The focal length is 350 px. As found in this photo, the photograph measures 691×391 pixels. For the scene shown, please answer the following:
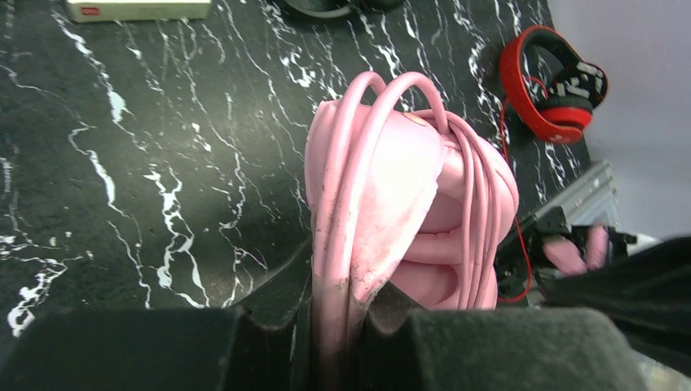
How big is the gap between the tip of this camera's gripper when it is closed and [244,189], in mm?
240

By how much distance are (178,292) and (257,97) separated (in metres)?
0.21

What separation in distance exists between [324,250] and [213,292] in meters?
0.03

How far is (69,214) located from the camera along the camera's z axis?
0.30 meters

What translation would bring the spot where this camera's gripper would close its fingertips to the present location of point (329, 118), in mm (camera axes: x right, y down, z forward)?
(0, -42, -45)

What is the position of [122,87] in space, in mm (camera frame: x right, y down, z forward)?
(-197, -101, 317)

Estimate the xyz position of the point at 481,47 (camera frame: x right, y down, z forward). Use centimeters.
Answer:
(22.2, -23.6, 54.6)

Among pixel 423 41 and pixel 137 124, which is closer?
pixel 137 124

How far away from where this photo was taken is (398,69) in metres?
0.47

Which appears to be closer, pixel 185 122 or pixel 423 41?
pixel 185 122

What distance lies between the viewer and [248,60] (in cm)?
37.3

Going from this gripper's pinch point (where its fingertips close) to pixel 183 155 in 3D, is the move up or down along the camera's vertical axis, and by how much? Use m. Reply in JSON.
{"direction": "up", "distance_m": 0.060}

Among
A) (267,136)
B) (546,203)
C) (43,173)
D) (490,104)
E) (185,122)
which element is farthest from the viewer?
(546,203)

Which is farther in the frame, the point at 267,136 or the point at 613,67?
the point at 613,67

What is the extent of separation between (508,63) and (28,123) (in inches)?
23.56

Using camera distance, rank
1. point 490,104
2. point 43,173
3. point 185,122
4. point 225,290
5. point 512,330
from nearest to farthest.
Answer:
point 512,330
point 225,290
point 43,173
point 185,122
point 490,104

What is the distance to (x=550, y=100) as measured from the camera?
54.3 centimetres

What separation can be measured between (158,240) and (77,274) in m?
0.07

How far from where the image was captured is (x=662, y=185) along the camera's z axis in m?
0.65

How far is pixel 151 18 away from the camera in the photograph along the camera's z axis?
1.071 feet

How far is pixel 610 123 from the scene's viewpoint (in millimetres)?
669

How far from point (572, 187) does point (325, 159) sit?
2.343 ft

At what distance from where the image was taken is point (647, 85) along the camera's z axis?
23.56 inches

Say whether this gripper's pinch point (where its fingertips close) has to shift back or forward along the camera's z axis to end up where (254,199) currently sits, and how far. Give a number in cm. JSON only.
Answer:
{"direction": "forward", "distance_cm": 22.3}

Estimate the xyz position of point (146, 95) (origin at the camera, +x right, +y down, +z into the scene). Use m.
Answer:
(-0.180, -0.096, 0.326)

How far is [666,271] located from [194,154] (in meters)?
0.36

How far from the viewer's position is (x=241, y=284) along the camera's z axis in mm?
92
